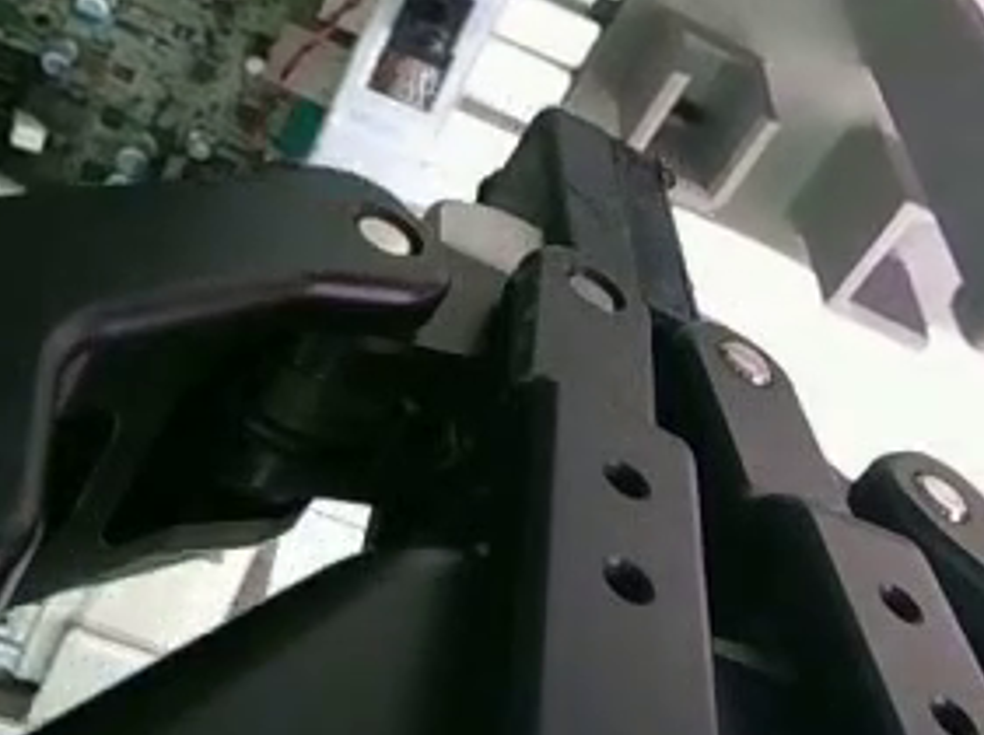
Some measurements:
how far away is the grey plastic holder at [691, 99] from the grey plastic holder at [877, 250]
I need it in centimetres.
6.2 cm
